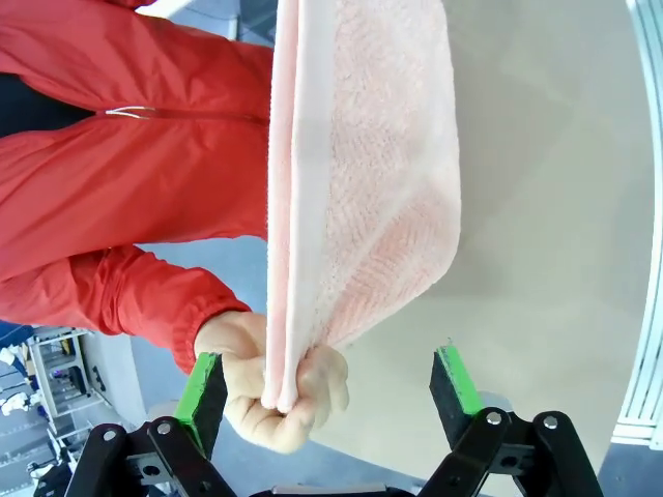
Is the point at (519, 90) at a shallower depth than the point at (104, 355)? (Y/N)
Y
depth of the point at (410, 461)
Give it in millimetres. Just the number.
633
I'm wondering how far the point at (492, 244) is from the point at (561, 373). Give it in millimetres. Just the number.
228
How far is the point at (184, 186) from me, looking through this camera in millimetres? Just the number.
513
